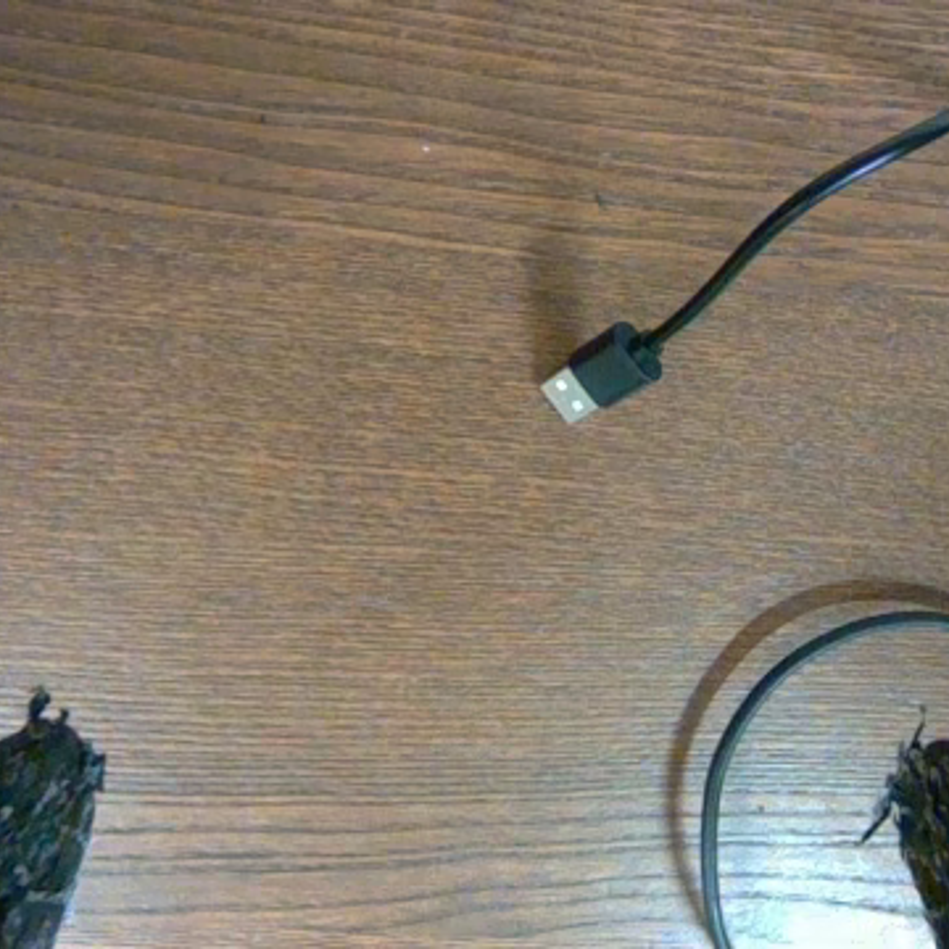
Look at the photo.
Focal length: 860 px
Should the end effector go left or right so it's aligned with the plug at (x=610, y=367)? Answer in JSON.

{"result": "right"}

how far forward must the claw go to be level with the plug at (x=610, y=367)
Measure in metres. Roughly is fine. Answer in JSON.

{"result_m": 0.11}

